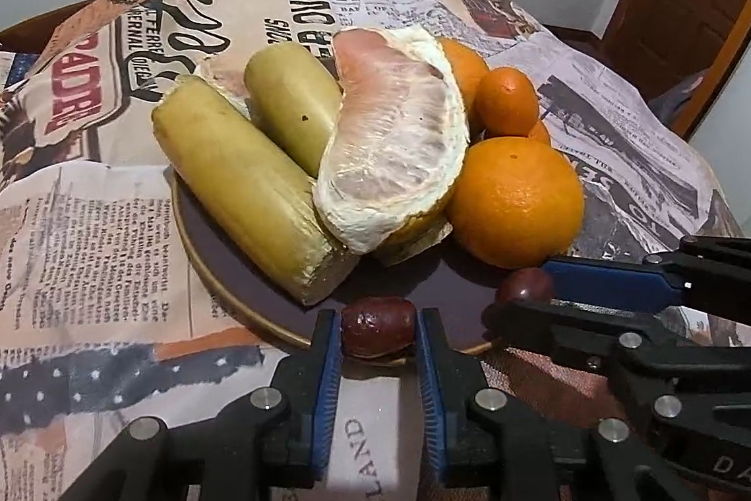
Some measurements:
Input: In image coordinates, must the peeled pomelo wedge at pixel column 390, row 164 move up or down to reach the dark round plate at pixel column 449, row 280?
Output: down
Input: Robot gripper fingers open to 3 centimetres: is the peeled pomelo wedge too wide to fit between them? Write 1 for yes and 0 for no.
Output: 1
